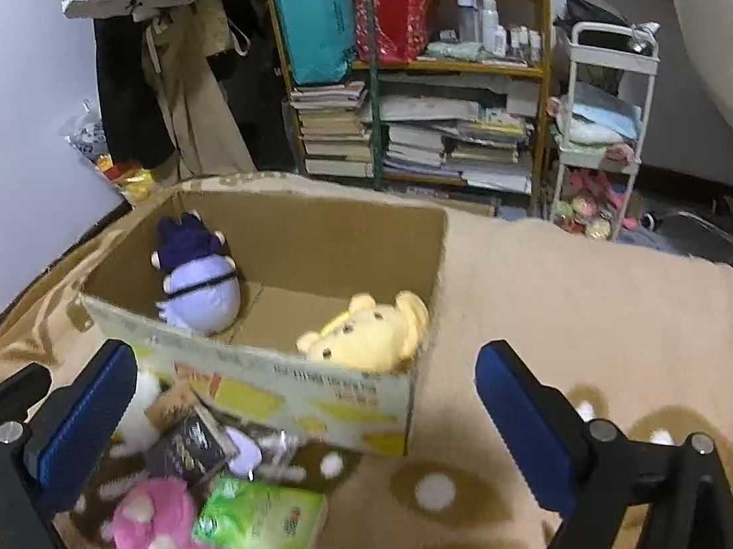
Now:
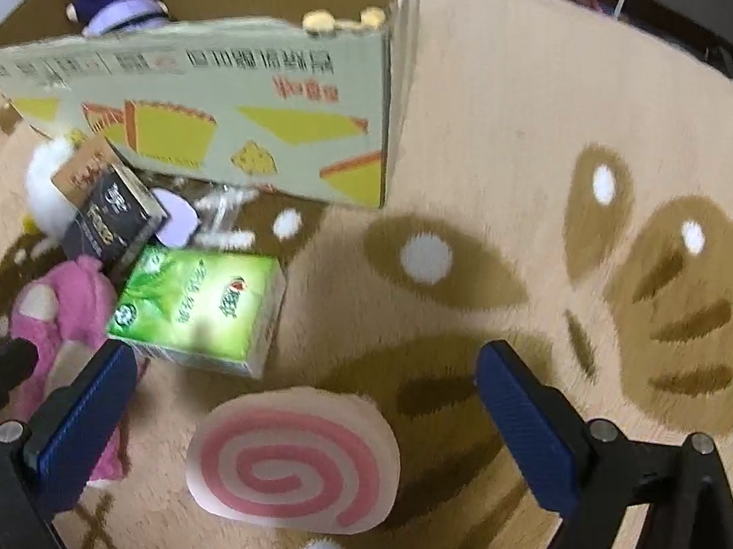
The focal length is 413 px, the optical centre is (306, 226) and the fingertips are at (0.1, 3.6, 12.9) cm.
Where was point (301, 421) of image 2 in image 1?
out of view
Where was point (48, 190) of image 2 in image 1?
[139, 418]
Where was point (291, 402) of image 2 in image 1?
out of view
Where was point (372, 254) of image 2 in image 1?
[395, 489]
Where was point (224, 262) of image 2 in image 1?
[285, 494]
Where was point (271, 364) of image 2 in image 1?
out of view
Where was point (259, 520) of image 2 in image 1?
out of view
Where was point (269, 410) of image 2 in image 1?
out of view
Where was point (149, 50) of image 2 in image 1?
[244, 356]
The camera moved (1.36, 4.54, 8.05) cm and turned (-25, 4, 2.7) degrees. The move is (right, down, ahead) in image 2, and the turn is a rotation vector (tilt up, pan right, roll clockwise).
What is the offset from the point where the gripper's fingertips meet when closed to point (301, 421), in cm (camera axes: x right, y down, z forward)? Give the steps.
In image 1: out of view, so can't triangulate
Depth by eye ≈ 13.1 cm
Right of the camera ≈ -0.2 cm
Down from the camera ≈ 6.7 cm
Offset = (right, down, depth) − fingertips = (-0.2, 6.7, 13.1) − (0.1, 3.6, 12.9) = (-0.3, 3.1, 0.2) cm
If I closed now, would that point be between the fingertips? no
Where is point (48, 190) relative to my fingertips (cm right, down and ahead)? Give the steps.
In image 1: (139, 418)
Lens distortion: too large to triangulate
Depth by eye ≈ 20.9 cm
Right of the camera ≈ -15.3 cm
Down from the camera ≈ -2.1 cm
Offset = (right, down, depth) − fingertips = (-15.3, -2.1, 20.9) − (0.1, 3.6, 12.9) = (-15.4, -5.7, 8.0) cm
If I closed now, would that point be between the fingertips? no
